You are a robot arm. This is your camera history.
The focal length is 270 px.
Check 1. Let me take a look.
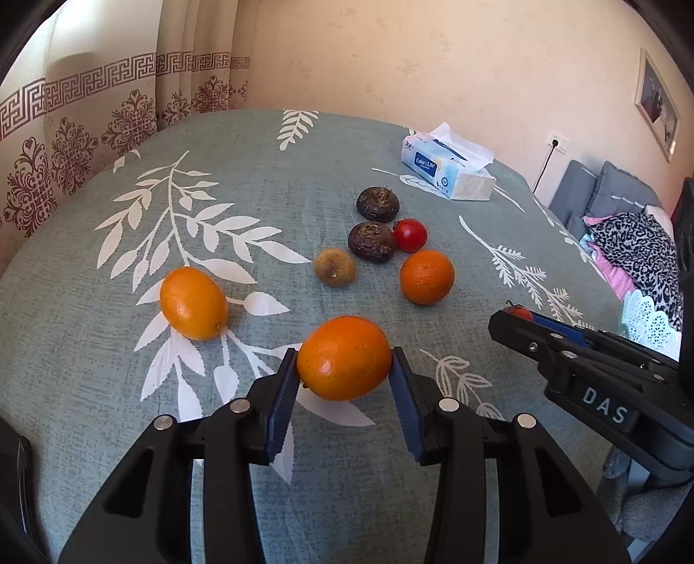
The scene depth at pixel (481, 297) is 8.0 in.
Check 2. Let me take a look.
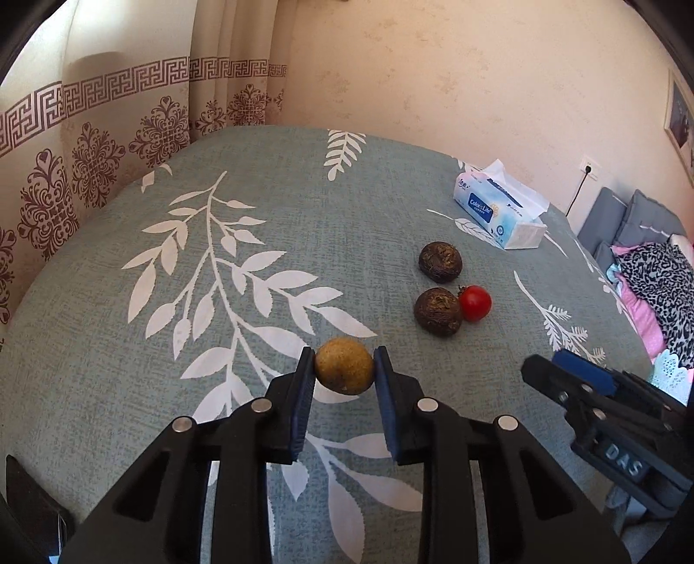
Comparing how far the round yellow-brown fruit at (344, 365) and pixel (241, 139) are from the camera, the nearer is the round yellow-brown fruit at (344, 365).
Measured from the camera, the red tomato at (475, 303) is 7.6 in away.
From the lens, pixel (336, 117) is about 35.0 in away.
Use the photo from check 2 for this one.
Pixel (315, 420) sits 5.3 in from the camera.
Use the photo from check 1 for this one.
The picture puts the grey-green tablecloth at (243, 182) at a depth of 10.0 in.
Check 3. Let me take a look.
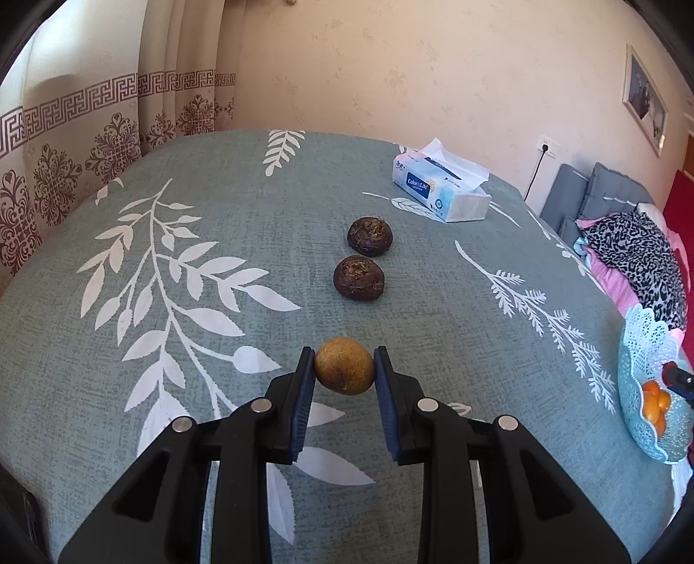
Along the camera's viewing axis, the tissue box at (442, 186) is 11.7 in out.
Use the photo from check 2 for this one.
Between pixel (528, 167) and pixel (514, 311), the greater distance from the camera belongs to pixel (528, 167).
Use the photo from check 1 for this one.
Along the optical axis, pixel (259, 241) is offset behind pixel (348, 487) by 4.0 in.
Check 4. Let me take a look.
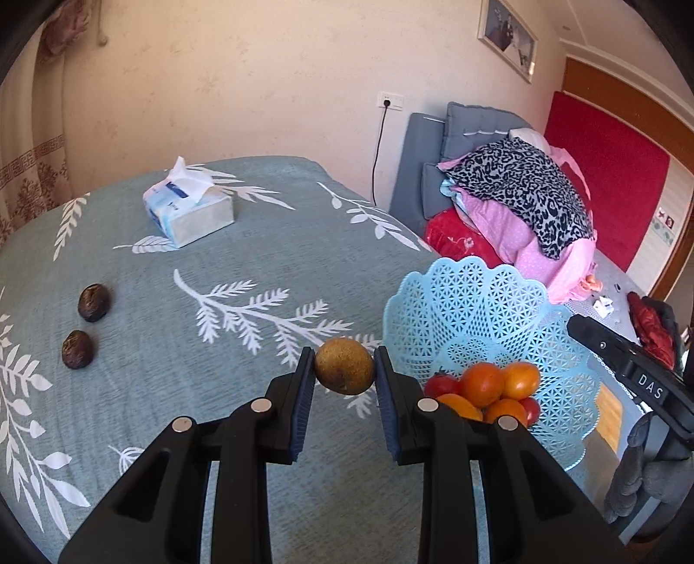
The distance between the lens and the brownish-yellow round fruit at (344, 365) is 4.3 in.
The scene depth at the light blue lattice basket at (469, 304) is 9.8 in.
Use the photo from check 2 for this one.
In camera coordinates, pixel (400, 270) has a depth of 9.0 in.
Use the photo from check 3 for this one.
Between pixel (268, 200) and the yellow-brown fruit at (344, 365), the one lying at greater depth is pixel (268, 200).
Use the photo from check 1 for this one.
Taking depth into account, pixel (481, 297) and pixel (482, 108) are 45.8 in apart.
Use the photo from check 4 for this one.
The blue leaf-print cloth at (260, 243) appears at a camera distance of 12.3 in.
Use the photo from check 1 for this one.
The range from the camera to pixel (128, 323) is 5.0 in.
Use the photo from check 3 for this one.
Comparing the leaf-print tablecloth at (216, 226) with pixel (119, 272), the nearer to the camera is pixel (119, 272).
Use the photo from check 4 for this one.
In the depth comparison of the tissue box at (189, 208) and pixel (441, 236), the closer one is the tissue box at (189, 208).
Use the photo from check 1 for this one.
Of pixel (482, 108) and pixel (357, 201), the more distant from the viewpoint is pixel (482, 108).
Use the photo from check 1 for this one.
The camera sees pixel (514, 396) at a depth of 5.7 in.
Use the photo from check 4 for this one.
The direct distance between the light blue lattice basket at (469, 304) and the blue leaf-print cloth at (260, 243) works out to 9.7 in.
